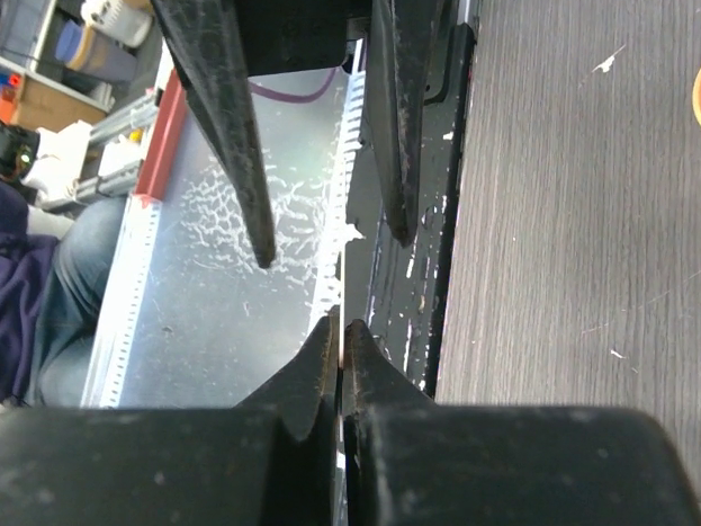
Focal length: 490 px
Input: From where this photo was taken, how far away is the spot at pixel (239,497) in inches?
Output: 1.3 in.
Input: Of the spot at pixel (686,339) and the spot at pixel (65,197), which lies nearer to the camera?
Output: The spot at pixel (686,339).
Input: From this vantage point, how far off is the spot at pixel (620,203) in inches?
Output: 11.7 in.
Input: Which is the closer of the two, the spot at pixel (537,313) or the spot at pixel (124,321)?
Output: The spot at pixel (537,313).
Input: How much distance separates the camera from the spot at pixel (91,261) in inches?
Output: 33.7 in.
